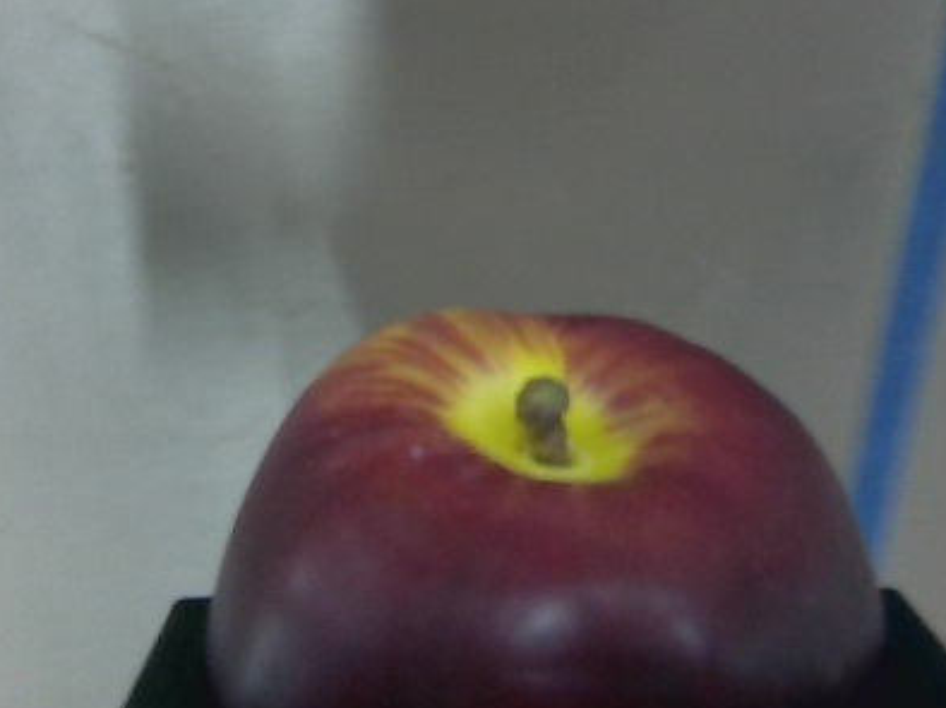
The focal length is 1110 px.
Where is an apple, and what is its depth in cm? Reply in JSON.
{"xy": [541, 550], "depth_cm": 11.8}
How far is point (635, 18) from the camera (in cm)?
19.0
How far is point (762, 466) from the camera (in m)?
0.139
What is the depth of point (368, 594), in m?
0.116
